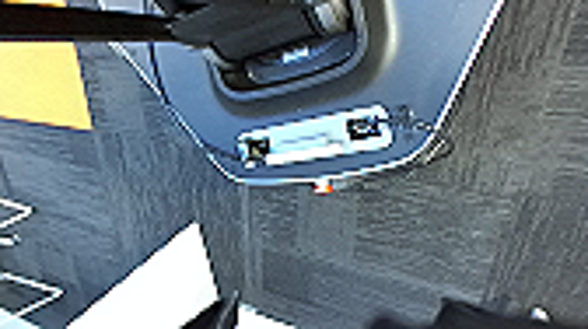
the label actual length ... 9 inches.
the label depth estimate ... 16 inches.
